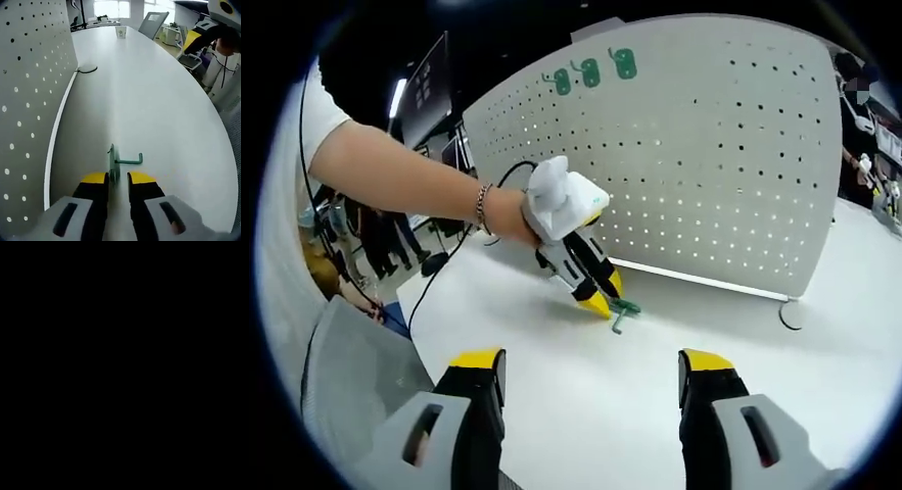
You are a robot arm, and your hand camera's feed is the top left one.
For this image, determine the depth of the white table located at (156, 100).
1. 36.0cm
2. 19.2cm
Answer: 2
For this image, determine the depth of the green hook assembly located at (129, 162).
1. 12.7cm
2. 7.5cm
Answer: 1
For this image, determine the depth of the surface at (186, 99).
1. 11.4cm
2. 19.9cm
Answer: 2
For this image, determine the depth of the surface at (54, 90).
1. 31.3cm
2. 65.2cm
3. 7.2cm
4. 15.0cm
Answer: 4
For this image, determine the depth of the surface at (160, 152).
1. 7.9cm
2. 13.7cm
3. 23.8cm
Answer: 2
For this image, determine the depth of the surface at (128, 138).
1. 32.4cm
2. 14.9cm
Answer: 2
